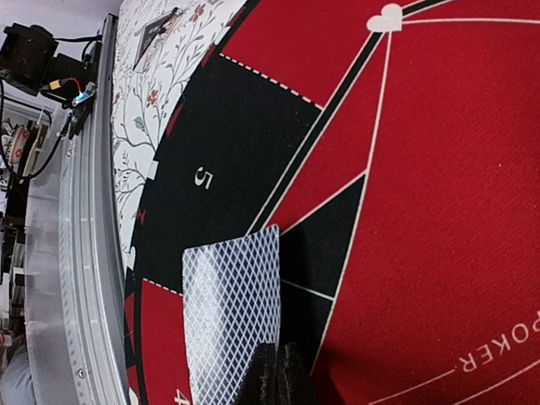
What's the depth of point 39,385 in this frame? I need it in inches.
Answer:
14.8 in
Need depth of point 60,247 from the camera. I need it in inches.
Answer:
12.0 in
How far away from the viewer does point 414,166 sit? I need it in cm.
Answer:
8.4 cm
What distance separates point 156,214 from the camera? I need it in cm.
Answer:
16.7 cm
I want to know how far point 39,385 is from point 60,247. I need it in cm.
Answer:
34.0 cm
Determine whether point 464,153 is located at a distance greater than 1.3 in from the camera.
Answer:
yes
